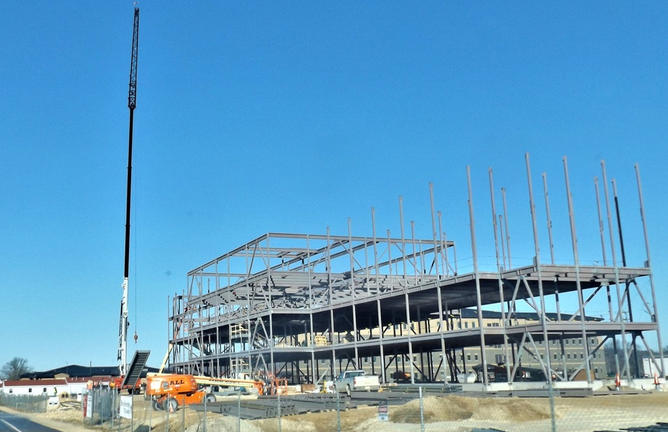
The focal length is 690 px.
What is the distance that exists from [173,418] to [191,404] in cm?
1261

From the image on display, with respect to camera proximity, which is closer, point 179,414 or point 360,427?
point 360,427

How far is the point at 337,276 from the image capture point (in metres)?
63.5

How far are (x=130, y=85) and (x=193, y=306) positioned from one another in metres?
31.6

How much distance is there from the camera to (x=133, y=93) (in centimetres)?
5183

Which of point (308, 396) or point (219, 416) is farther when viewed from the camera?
point (308, 396)

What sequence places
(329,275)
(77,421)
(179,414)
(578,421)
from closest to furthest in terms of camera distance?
(578,421)
(179,414)
(77,421)
(329,275)

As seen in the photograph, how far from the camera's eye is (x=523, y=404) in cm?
2788

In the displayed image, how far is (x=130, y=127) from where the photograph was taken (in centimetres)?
4908

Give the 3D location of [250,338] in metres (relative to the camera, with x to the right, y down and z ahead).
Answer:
(-7.46, 10.93, 61.54)

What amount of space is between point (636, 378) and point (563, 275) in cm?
709

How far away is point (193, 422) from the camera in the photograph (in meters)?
29.5

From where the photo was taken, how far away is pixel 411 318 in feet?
219

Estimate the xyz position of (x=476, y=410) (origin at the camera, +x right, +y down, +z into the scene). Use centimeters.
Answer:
(575, 787, 2790)

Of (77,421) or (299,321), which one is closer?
(77,421)

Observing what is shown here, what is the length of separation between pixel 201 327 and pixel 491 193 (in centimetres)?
4203

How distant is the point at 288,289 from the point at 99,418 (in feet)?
92.8

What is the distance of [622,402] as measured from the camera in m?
28.7

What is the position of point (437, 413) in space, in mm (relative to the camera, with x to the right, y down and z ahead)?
(4187, 7971, 27846)

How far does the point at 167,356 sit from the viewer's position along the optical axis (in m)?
64.7

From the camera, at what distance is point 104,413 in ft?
121

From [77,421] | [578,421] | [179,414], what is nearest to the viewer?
[578,421]

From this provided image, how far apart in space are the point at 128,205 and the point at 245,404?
15.7m
